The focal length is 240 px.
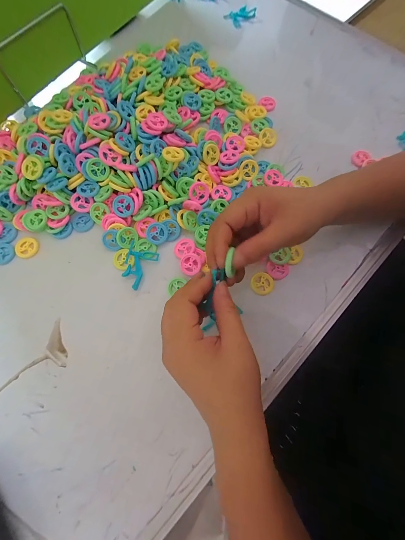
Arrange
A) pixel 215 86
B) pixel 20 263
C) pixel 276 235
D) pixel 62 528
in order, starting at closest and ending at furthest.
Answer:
1. pixel 276 235
2. pixel 62 528
3. pixel 20 263
4. pixel 215 86

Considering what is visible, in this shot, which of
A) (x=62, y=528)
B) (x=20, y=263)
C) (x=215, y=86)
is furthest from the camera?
(x=215, y=86)

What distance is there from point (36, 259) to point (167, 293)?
191 millimetres

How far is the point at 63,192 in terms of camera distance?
1.059 feet

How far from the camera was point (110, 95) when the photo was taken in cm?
34.6

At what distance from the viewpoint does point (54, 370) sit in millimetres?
284

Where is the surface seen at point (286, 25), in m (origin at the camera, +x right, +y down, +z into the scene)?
(0.172, -0.508, 0.464)

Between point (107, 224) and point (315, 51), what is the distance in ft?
1.881

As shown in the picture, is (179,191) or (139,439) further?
(179,191)

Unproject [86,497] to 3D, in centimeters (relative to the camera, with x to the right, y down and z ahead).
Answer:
(-12.0, 23.2, 25.2)

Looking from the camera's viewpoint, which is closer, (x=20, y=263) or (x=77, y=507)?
(x=77, y=507)

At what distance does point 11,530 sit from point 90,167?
40.7 centimetres

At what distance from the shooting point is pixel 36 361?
0.287m

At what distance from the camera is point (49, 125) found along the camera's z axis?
33.2cm

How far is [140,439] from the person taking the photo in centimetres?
27.1

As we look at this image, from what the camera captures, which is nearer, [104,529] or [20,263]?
[104,529]

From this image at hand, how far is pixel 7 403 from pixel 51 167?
30.2 cm

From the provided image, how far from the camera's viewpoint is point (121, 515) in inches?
9.76

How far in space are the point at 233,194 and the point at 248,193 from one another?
0.435 ft

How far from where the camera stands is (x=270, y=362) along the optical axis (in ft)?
2.143

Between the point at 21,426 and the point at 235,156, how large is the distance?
0.435m

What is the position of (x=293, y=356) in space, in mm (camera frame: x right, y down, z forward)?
(111, 103, 296)

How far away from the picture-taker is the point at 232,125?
37.6cm
